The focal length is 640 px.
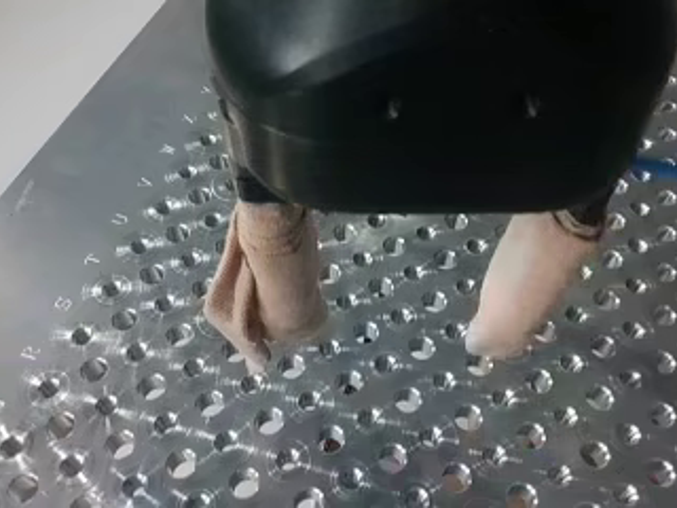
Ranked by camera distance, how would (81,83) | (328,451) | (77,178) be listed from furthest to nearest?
(81,83), (77,178), (328,451)

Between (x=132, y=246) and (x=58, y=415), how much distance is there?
68 mm

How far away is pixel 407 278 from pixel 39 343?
12.8 cm

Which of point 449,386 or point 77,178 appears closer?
point 449,386

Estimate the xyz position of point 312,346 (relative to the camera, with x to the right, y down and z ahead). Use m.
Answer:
(-0.009, 0.032, 0.220)

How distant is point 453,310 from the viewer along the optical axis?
0.751ft

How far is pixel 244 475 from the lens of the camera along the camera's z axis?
194mm

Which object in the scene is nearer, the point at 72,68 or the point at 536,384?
the point at 536,384

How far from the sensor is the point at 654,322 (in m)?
0.227

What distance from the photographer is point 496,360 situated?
0.711 ft

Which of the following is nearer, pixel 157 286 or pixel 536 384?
pixel 536 384

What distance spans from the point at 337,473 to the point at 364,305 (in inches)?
2.40

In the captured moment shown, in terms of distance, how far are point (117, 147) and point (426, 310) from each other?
0.483ft

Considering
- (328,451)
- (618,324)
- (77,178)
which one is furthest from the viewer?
(77,178)

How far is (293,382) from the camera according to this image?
0.695ft

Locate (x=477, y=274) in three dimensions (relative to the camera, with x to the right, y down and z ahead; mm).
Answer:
(52, 8, 239)

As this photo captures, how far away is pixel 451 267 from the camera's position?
24.1cm

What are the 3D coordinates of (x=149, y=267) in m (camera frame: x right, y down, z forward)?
(-0.069, 0.005, 0.239)

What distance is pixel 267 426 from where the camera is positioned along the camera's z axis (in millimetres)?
205

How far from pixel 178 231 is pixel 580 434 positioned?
16.1cm

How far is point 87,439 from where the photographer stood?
200 mm

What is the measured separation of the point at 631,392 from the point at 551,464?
0.132ft

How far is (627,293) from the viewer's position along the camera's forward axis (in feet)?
0.768
